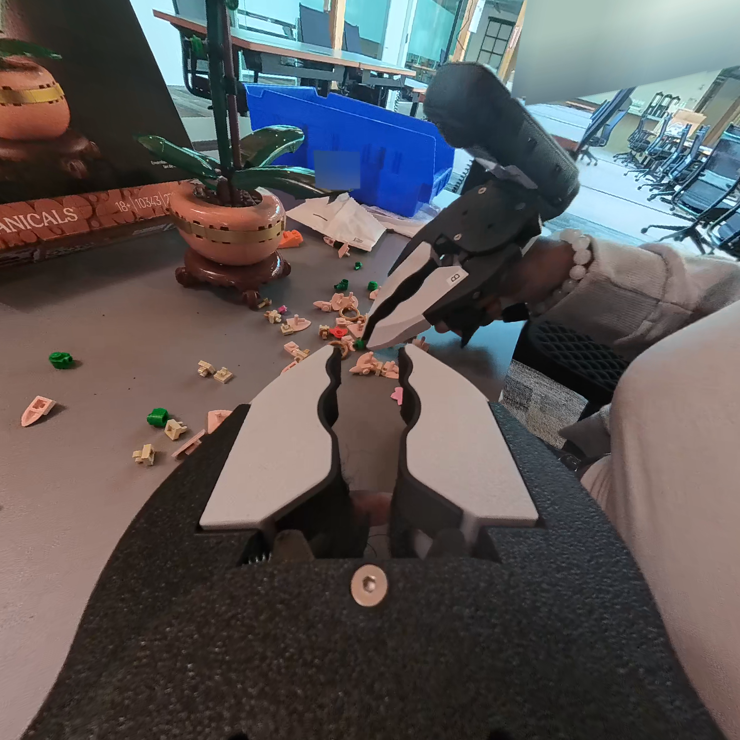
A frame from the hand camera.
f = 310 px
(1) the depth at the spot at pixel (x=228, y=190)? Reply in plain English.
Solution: 0.224 m or so.
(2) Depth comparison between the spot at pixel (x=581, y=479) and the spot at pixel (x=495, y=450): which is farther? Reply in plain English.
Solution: That would be the spot at pixel (x=581, y=479).
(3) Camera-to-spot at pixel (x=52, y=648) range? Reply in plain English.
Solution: About 0.110 m.
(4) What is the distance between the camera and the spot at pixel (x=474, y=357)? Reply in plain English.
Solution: Close to 0.276 m.
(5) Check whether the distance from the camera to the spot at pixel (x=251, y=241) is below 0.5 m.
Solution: Yes
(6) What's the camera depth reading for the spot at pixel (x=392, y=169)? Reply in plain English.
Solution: Looks like 0.434 m.
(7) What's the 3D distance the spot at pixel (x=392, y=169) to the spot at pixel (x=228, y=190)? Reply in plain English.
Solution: They're about 0.291 m apart.
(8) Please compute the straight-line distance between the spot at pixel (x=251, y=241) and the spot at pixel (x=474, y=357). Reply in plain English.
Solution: Best guess: 0.205 m.
